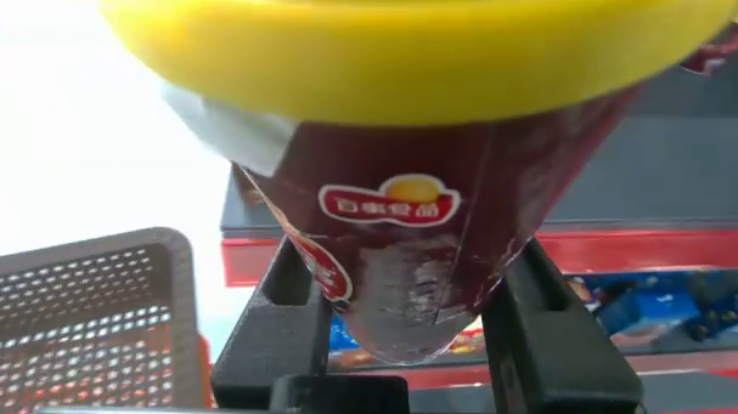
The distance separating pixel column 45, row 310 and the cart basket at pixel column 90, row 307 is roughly 0.035 m.
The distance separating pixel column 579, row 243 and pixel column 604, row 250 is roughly 0.027 m.
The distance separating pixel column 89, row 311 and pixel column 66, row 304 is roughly 0.020 m.
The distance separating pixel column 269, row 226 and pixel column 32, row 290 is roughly 0.234 m.
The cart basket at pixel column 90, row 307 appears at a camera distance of 0.371 m.
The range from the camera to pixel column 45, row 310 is 0.359 m.
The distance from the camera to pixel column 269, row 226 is 0.306 m.
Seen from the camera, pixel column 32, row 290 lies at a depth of 0.348 m.
